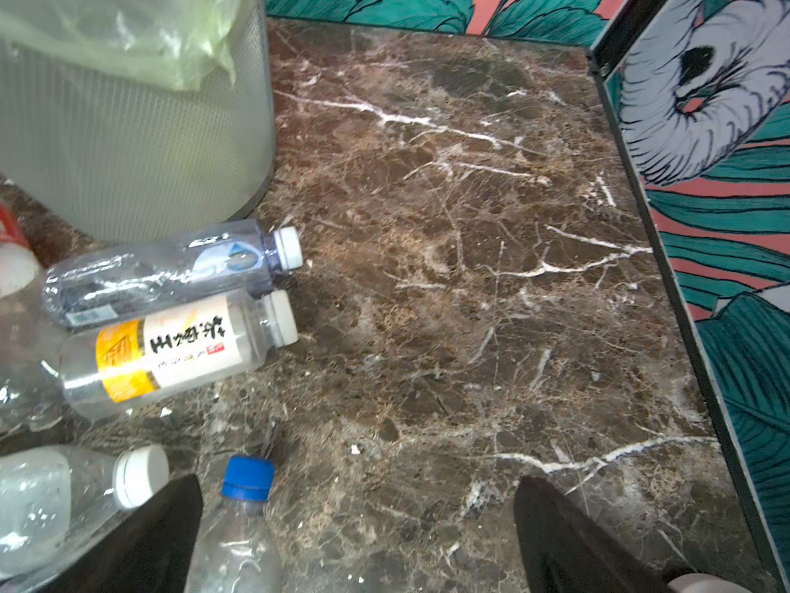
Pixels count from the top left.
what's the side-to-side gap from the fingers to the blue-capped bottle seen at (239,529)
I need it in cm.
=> left 8.0 cm
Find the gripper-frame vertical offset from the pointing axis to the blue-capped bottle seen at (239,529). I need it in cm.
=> down 15.1 cm
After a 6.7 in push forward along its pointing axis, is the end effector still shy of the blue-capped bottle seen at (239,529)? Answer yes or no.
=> no
